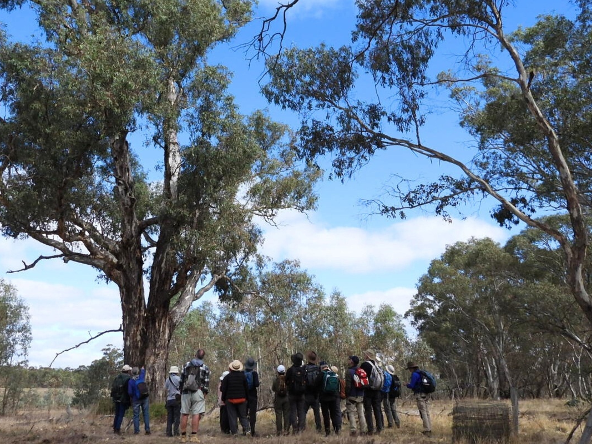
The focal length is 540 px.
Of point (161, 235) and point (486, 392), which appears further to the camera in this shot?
point (486, 392)

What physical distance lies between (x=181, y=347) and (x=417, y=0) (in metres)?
32.5

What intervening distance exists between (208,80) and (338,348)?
21938 mm

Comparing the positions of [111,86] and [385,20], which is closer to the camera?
[385,20]

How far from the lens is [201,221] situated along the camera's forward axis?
47.1ft

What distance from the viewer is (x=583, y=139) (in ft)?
42.8

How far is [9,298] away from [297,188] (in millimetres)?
17756

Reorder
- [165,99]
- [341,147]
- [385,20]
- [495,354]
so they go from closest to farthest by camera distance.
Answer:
[385,20]
[341,147]
[165,99]
[495,354]

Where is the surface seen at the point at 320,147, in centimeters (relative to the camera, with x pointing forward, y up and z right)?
(1219, 167, 55)

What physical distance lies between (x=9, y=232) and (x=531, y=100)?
13.2 m

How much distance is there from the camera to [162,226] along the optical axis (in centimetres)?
1475

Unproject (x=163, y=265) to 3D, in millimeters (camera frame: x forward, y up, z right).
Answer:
(15185, -1242, -3770)

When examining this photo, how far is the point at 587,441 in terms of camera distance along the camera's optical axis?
20.4 feet

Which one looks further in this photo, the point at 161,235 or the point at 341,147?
the point at 161,235

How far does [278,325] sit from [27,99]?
57.4ft

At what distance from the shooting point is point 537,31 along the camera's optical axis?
1514cm

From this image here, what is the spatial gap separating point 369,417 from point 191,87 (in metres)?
9.99

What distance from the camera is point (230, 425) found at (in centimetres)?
909

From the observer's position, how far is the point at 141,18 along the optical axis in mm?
15059

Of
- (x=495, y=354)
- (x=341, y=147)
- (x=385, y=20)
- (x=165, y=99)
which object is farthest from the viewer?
(x=495, y=354)

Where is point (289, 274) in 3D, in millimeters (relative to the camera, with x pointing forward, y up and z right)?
(22203, -2160, -269)

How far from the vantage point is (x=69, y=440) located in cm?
853

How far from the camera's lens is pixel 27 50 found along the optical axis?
14.1 meters
